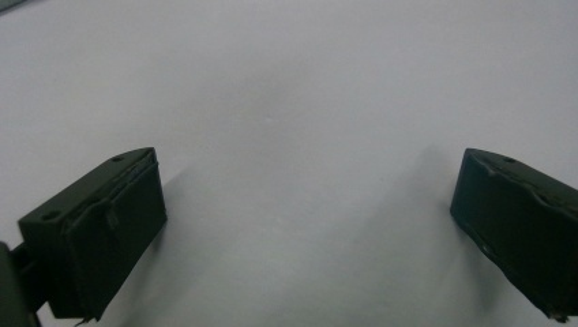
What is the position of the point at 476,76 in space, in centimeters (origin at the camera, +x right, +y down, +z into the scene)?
(7.5, -3.5, 11.8)

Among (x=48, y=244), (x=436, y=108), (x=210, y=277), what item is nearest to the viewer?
(x=48, y=244)

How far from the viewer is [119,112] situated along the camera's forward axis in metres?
0.110

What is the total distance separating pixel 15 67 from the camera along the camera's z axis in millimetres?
118

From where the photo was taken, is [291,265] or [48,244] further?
[291,265]

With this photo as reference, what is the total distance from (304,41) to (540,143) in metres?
0.097

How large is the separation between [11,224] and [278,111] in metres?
0.095

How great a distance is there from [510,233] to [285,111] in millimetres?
77

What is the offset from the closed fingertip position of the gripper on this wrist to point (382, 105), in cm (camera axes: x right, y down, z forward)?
(2.6, -2.4, 0.1)

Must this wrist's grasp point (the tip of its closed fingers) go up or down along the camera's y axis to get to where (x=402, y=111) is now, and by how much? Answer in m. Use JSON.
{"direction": "up", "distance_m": 0.022}

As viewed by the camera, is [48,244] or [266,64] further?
[266,64]

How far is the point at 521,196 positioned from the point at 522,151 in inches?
2.20

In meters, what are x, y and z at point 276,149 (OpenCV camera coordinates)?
(-0.005, -0.005, 0.105)

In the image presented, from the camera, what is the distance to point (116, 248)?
65mm

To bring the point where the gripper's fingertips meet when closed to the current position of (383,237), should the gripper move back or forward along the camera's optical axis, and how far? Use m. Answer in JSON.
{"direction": "back", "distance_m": 0.018}

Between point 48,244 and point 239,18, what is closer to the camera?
point 48,244

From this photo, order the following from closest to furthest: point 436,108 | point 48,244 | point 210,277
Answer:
point 48,244 < point 210,277 < point 436,108

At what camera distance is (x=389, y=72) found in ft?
0.387

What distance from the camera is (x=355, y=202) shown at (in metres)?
0.098

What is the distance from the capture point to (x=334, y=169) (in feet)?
0.336

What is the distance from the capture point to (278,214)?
0.096m

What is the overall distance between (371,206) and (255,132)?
0.048 metres

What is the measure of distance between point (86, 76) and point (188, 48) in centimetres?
4.1

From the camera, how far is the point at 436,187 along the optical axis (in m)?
0.100

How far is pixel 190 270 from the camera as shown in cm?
9.0

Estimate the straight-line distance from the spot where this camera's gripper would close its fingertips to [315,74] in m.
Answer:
0.038

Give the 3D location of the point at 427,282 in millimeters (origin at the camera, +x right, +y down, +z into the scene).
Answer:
(42, 36, 89)
